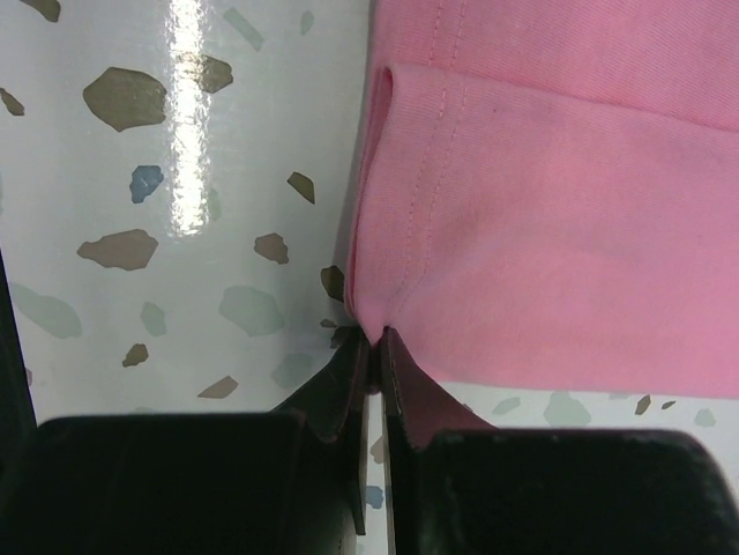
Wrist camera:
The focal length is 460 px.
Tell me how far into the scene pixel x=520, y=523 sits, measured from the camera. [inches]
1.2 in.
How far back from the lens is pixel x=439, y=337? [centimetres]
15.2 cm.
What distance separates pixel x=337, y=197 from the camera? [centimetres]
13.2 cm.
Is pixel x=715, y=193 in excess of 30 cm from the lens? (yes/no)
No.
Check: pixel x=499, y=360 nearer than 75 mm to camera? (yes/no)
No.
